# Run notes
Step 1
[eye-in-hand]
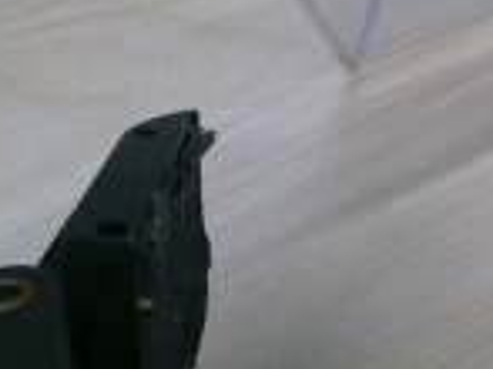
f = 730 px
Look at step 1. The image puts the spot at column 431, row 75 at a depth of 6.7 inches.
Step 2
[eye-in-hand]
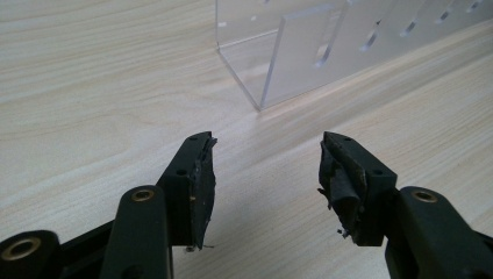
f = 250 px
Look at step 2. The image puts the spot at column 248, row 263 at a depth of 4.9 inches.
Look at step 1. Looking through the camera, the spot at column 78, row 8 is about 6.8 inches away.
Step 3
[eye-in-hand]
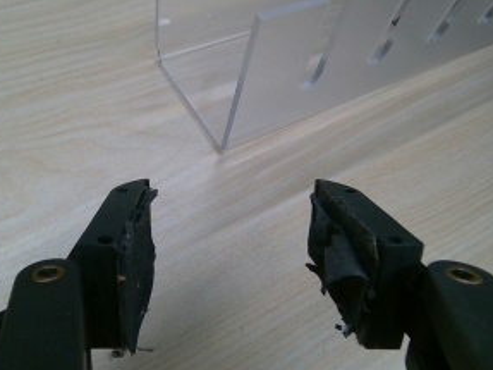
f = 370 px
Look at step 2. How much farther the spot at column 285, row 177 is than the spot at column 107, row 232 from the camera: 3.2 inches.
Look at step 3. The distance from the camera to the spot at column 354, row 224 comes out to 3.3 inches.
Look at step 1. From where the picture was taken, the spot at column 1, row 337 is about 2.6 inches away.
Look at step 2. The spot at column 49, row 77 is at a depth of 6.5 inches.
